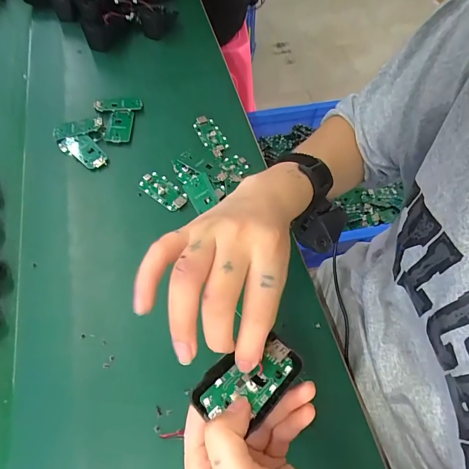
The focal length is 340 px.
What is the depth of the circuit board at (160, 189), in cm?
40.9
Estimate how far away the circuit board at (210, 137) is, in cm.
45.7
